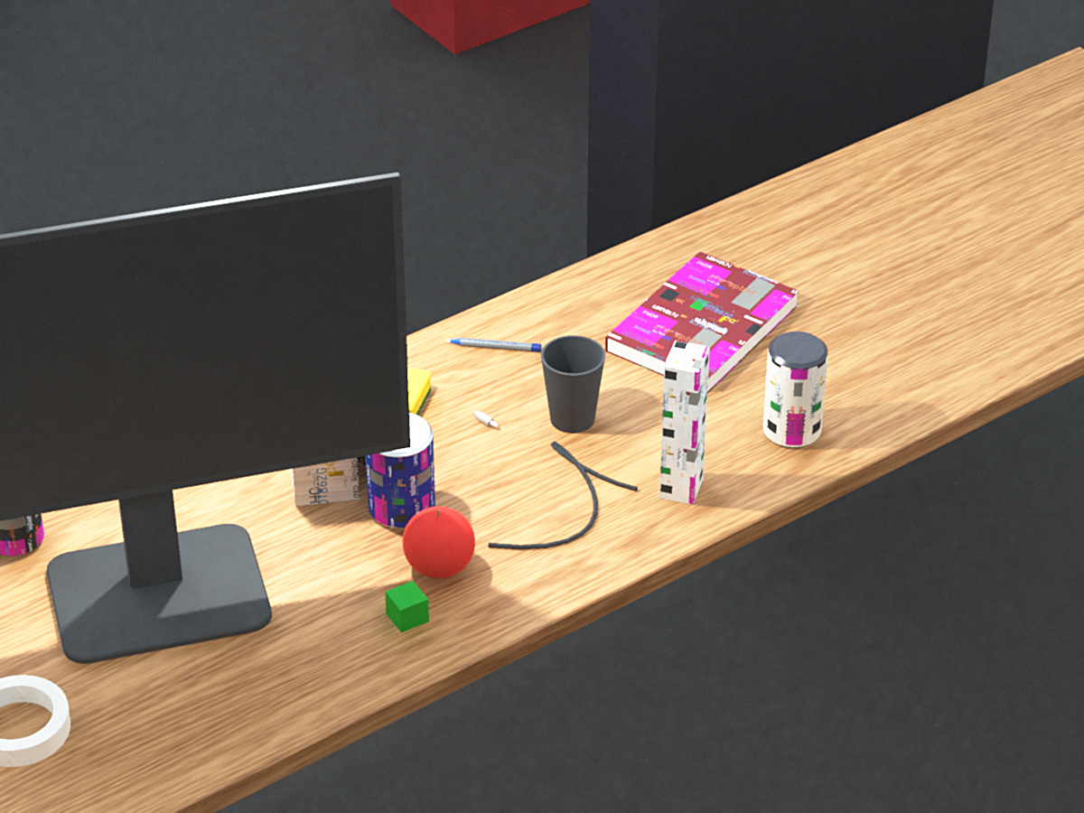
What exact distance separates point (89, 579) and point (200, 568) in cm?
11.7

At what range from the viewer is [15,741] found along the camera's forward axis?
276.2 cm

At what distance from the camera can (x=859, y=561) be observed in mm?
4247

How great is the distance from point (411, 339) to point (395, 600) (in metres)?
0.49

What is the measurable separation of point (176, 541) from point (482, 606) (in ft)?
1.08

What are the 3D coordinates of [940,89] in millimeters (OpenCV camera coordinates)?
(624, -496, 4365)

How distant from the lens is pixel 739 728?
156.46 inches

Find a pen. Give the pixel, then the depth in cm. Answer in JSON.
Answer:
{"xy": [497, 344], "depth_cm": 328.2}

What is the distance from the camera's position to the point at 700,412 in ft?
9.87

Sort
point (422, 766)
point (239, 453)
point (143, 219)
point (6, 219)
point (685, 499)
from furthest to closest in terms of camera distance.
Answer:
point (6, 219) > point (422, 766) > point (685, 499) > point (239, 453) > point (143, 219)

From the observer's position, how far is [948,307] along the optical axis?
3.35 meters

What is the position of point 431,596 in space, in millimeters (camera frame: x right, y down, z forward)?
(-117, 202, 2959)

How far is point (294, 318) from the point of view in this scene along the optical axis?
2.78 meters

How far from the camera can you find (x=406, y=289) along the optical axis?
4.78 metres

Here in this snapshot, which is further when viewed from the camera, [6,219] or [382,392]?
[6,219]

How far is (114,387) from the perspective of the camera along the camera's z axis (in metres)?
2.77

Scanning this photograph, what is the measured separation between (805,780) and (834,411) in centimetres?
86.8

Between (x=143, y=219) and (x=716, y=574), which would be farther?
(x=716, y=574)
